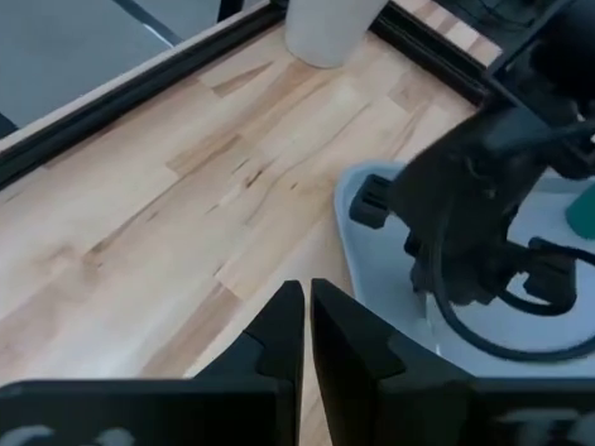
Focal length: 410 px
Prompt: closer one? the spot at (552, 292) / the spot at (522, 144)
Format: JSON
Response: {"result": "spot at (522, 144)"}

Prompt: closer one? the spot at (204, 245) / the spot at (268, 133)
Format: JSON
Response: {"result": "spot at (204, 245)"}

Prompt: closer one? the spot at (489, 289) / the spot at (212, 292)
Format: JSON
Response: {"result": "spot at (489, 289)"}

